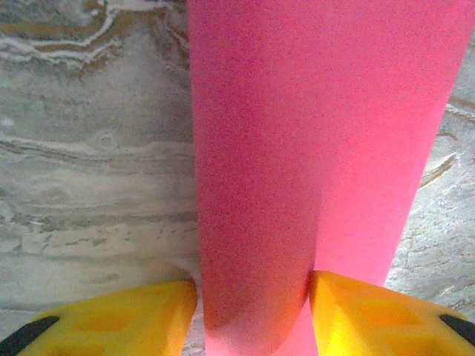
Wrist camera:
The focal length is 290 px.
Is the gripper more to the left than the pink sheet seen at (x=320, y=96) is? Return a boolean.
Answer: true
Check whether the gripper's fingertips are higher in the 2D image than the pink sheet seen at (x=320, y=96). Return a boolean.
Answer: false
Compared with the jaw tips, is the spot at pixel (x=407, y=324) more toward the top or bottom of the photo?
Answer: bottom
